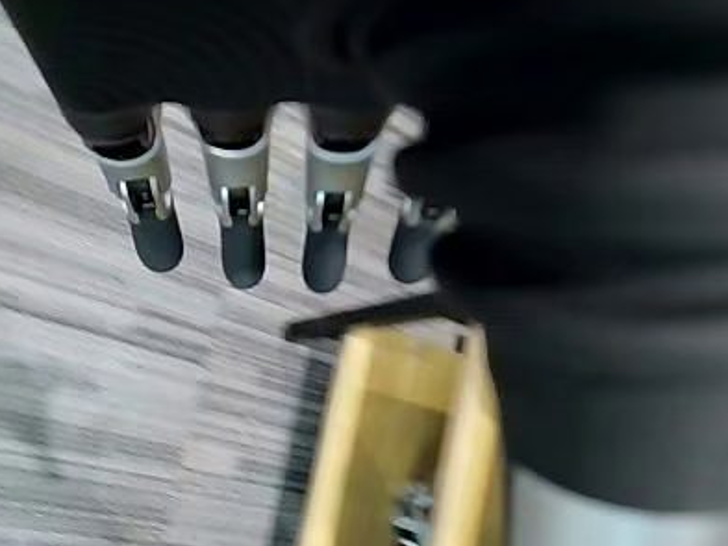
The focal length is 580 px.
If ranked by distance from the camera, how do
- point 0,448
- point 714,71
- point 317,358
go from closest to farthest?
point 714,71
point 0,448
point 317,358

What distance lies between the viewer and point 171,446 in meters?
0.571

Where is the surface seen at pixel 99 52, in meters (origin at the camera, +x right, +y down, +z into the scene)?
(-0.032, -0.026, 0.072)

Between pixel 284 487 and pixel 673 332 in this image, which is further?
pixel 284 487

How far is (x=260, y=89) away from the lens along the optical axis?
0.076m

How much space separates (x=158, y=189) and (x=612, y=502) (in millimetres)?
125

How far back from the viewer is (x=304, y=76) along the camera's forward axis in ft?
0.237

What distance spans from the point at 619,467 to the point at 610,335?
0.017 metres

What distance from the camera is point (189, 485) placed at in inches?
22.56

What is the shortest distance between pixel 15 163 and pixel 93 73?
55.7cm

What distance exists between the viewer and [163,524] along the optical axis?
0.553m

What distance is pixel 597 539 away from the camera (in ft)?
0.215

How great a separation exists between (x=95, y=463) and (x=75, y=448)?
0.080 ft

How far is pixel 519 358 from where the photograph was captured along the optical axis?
62 millimetres

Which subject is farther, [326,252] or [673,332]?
[326,252]

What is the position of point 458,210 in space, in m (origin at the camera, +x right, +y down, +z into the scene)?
(0.010, -0.006, 0.062)

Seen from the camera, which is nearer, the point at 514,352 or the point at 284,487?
the point at 514,352

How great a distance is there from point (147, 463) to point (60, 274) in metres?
0.206

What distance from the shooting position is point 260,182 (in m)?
0.156

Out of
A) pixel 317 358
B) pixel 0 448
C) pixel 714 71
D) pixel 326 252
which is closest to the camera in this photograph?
pixel 714 71

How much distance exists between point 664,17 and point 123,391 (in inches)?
23.33

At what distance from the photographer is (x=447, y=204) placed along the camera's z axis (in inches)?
2.48

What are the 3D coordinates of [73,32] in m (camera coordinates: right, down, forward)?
(-0.033, -0.027, 0.069)
